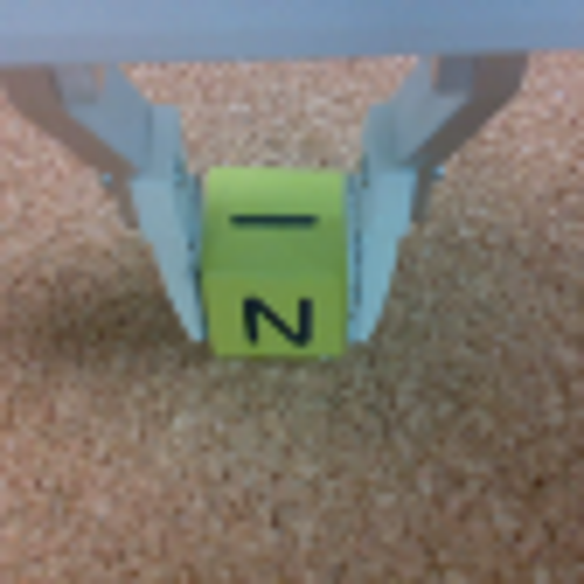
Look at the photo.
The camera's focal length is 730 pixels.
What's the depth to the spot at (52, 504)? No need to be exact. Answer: I'd say 15 cm.
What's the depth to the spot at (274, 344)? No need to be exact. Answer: I'd say 17 cm.
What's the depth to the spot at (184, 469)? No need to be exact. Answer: I'd say 16 cm.
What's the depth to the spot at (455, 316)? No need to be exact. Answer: I'd say 18 cm.
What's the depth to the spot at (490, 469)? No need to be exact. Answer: I'd say 16 cm.
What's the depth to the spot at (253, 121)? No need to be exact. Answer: I'd say 22 cm.
